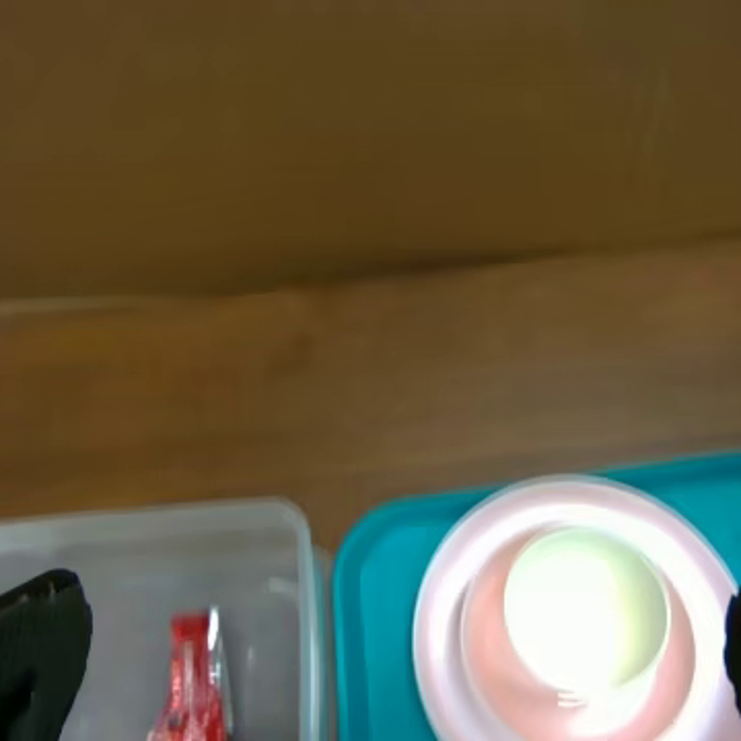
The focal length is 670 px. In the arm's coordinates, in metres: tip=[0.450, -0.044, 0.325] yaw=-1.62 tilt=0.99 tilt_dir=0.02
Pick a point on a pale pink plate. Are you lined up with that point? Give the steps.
Pale pink plate: pixel (484, 702)
Where the gripper would land if it went straight down: (465, 726)
Error right in the picture ≈ 0.012 m
Error up in the picture ≈ 0.008 m
Picture right, in the arm's axes = (cos(yaw), sin(yaw)) = (cos(-1.62), sin(-1.62)) = (-0.049, -0.999)
Picture up, in the arm's axes = (-sin(yaw), cos(yaw)) = (0.999, -0.049)
Move = error right · picture right + error up · picture up = 0.012 · (-0.049, -0.999) + 0.008 · (0.999, -0.049) = (0.007, -0.012) m
Target = tip + move = (0.450, -0.044) + (0.007, -0.012) = (0.457, -0.056) m
Distance to move = √(0.007² + (-0.012)²) = 0.014 m
Lined up (within 0.02 m)? 0.014 < 0.02, so yes
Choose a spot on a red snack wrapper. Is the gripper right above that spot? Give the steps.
Red snack wrapper: pixel (196, 707)
Where the gripper would land if it went straight down: (465, 726)
Error right in the picture ≈ -0.147 m
Error up in the picture ≈ 0.007 m
Picture right, in the arm's axes = (cos(yaw), sin(yaw)) = (cos(-1.62), sin(-1.62)) = (-0.049, -0.999)
Picture up, in the arm's axes = (-sin(yaw), cos(yaw)) = (0.999, -0.049)
Move = error right · picture right + error up · picture up = -0.147 · (-0.049, -0.999) + 0.007 · (0.999, -0.049) = (0.014, 0.147) m
Target = tip + move = (0.450, -0.044) + (0.014, 0.147) = (0.464, 0.103) m
Distance to move = √(0.014² + 0.147²) = 0.148 m
Lined up (within 0.02 m)? 0.148 ≥ 0.02, so no
